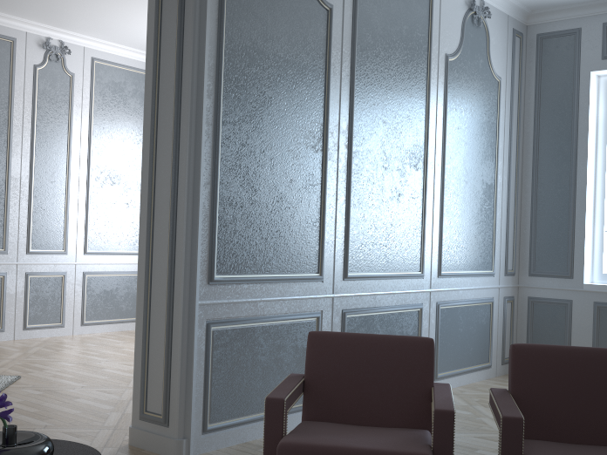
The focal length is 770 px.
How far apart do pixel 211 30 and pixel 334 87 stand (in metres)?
0.90

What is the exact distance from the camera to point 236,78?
3499mm

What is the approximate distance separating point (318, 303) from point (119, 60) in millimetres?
4391

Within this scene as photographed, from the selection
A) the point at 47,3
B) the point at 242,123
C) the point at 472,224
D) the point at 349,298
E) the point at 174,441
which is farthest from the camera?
the point at 47,3

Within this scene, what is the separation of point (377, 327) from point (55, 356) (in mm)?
2722

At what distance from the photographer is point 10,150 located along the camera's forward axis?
658cm

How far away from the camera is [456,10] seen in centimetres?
509

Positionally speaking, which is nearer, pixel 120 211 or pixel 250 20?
pixel 250 20

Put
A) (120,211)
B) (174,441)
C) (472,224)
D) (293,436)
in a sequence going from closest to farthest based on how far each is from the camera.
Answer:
1. (293,436)
2. (174,441)
3. (472,224)
4. (120,211)

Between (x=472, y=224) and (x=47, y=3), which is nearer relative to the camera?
(x=472, y=224)

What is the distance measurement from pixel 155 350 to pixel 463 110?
9.25 ft

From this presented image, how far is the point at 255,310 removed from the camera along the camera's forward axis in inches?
143

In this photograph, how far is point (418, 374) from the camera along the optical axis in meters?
2.65

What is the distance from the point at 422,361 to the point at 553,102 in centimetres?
374

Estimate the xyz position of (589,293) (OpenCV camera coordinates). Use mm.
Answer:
(2062, 476, 5590)

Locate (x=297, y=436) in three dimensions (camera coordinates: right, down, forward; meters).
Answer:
(-0.02, 0.62, 2.30)

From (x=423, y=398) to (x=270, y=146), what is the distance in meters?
1.54

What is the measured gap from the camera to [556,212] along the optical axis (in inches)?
227

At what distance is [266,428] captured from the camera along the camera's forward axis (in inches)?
92.7

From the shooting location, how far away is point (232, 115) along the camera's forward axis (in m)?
3.48

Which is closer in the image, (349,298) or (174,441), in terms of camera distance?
(174,441)

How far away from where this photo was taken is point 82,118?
7130mm

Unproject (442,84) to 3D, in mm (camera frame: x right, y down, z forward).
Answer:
(891, -913, 4964)
